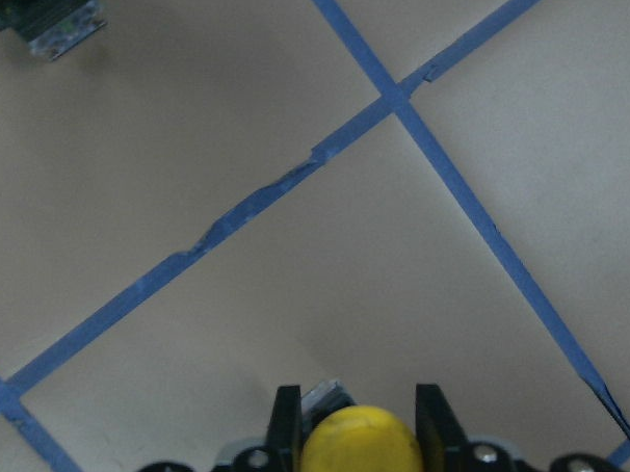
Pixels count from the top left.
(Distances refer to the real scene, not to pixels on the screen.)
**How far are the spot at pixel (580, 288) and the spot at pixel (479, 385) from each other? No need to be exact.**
About 3 inches

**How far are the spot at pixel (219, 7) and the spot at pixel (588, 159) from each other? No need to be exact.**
About 8 inches

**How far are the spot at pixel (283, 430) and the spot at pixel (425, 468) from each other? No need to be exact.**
About 2 inches

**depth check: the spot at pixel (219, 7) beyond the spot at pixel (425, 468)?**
Yes

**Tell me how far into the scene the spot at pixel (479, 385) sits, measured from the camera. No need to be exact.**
About 10 inches

